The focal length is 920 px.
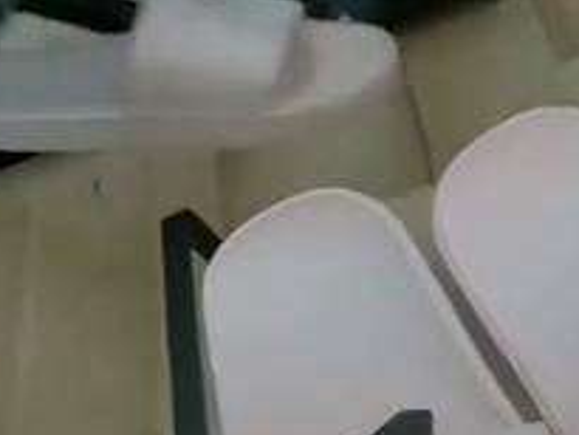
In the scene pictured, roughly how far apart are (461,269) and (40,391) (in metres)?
0.373

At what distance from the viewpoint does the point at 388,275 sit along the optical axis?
0.285 meters

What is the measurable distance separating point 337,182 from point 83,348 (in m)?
0.184

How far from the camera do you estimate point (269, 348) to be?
0.287 meters

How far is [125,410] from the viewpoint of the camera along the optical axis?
0.544 meters

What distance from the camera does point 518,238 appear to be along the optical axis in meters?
0.274

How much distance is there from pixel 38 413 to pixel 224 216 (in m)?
0.160

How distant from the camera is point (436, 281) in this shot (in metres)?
0.280

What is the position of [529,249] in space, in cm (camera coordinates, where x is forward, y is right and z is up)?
(27.1, 7.3, -1.0)

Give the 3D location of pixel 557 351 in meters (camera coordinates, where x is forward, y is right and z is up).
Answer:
(0.245, 0.074, -0.037)

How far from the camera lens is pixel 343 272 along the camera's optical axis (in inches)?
11.52

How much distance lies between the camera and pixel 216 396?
0.286m

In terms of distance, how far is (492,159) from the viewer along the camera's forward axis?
29.7cm

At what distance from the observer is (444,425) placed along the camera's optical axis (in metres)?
0.242

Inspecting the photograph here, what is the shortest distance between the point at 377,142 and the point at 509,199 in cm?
30.9

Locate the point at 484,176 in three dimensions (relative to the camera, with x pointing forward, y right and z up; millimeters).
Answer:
(294, 63, 13)

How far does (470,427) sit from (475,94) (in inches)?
14.66

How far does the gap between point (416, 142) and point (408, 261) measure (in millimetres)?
299
